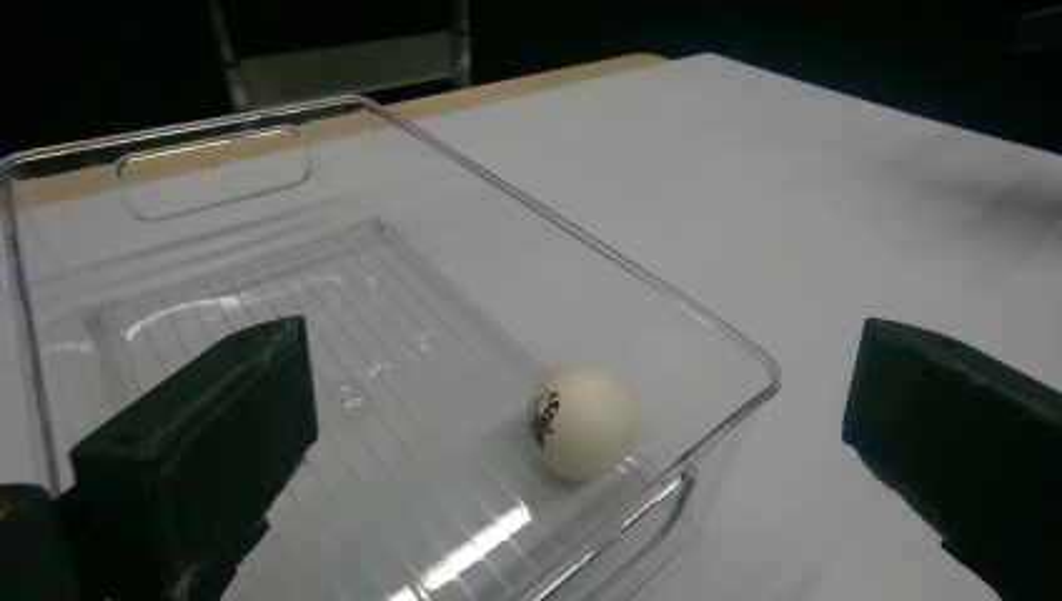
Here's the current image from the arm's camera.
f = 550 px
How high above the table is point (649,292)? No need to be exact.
Its height is 77 millimeters.
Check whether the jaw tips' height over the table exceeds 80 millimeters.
Yes.
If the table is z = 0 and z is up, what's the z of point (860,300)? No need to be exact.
Its height is 0 millimeters.
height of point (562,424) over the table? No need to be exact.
Its height is 41 millimeters.
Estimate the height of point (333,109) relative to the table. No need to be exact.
Its height is 77 millimeters.
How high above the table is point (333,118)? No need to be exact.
Its height is 72 millimeters.
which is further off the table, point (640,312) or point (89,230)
Point (640,312) is higher.
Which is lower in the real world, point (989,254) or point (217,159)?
Point (989,254) is lower.
